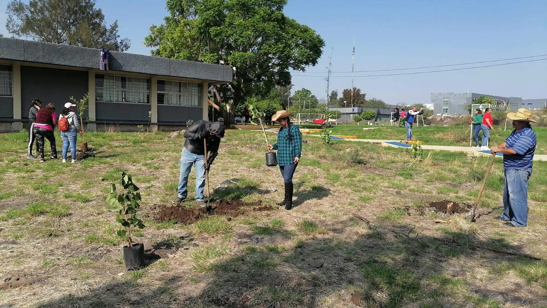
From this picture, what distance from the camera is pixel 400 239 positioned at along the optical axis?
5.15 m

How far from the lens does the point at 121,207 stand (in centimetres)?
399

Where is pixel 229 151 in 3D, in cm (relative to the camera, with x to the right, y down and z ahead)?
(-145, -9, 1252)

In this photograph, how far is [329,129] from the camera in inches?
614

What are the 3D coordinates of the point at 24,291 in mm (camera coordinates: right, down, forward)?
(-2275, 1256, 3480)

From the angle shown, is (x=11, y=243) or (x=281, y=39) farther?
(x=281, y=39)

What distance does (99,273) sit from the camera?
3922mm

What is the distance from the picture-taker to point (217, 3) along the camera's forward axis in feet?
77.4

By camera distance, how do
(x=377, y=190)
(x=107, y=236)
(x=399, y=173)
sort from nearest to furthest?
(x=107, y=236), (x=377, y=190), (x=399, y=173)

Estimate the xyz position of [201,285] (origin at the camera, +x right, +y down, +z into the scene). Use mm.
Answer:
(-701, 1273, 3695)

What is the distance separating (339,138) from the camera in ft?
62.3

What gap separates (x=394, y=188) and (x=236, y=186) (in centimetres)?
352

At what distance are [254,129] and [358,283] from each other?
22.5 meters

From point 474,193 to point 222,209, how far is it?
5431mm

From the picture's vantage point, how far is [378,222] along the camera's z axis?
19.6 ft

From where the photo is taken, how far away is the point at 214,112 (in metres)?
31.4

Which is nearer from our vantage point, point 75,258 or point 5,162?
point 75,258

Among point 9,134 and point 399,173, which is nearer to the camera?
point 399,173

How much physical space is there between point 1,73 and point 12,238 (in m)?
13.8

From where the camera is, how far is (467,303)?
3.45 metres

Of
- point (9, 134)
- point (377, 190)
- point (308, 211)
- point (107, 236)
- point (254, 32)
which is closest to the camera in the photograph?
point (107, 236)

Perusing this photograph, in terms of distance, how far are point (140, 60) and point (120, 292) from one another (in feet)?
52.4

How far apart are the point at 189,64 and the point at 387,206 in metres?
15.0
